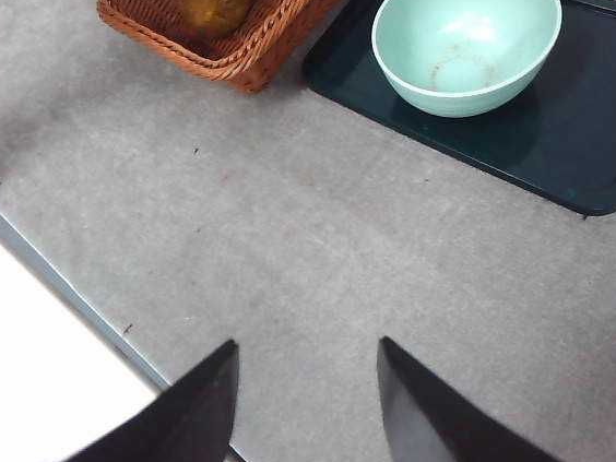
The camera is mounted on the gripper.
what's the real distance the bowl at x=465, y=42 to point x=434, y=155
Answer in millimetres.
97 mm.

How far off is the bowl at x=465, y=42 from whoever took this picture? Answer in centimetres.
38.5 cm.

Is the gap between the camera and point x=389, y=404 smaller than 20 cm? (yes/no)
Yes.

